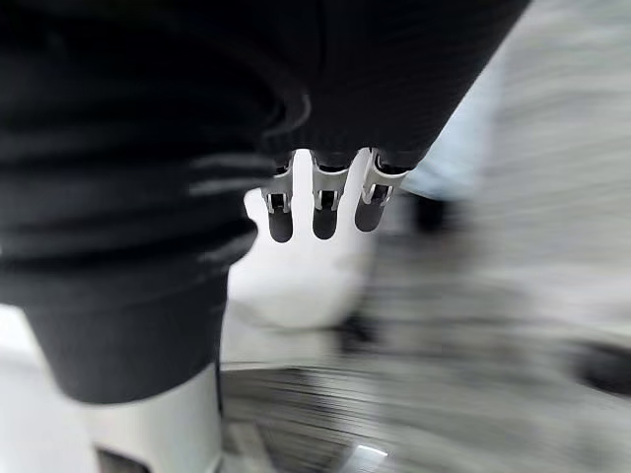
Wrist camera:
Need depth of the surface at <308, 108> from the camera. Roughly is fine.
6 centimeters or so.
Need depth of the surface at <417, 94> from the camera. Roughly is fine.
6 centimeters or so.
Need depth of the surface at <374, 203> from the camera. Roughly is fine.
14 centimeters or so.
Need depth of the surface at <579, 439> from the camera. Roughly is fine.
41 centimeters or so.
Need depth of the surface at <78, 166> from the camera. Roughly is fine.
4 centimeters or so.
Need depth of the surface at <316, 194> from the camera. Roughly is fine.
14 centimeters or so.
